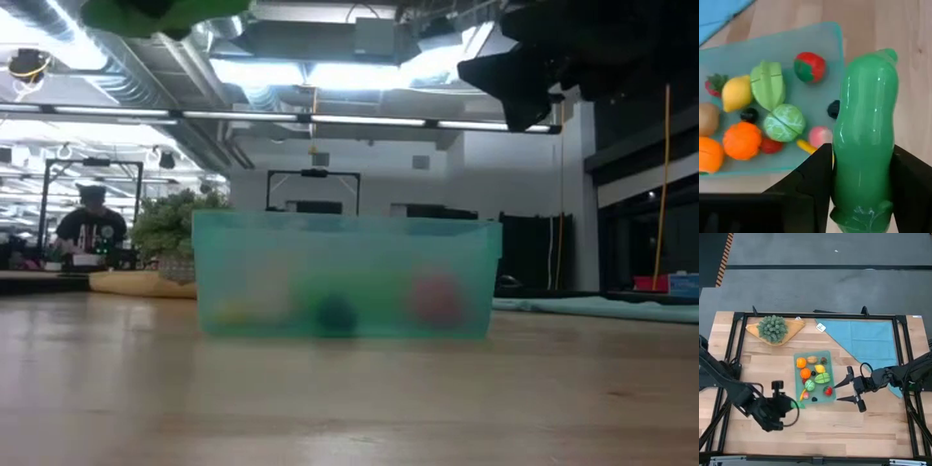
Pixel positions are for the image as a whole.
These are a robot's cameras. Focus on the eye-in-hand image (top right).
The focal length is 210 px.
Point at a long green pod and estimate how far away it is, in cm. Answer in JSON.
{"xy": [865, 129], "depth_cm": 8.3}
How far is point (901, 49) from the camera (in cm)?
31.2
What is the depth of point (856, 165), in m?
0.084
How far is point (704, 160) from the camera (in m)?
0.263
